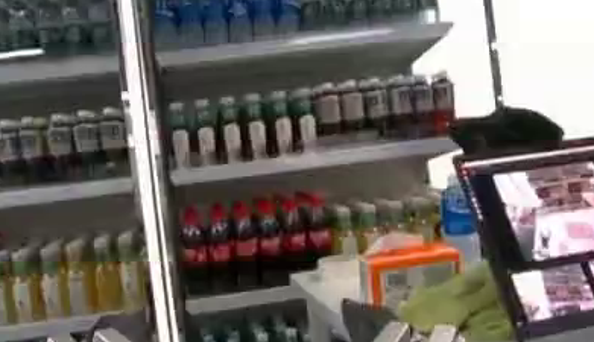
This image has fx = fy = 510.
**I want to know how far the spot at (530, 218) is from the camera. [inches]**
approx. 26.2 in

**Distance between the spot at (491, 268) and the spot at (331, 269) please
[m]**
approx. 0.564 m

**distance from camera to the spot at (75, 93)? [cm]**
approx. 155.8 cm

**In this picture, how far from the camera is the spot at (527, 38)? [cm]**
approx. 246.6 cm

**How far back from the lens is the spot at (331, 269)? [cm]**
approx. 115.4 cm

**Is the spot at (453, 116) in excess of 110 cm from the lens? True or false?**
true

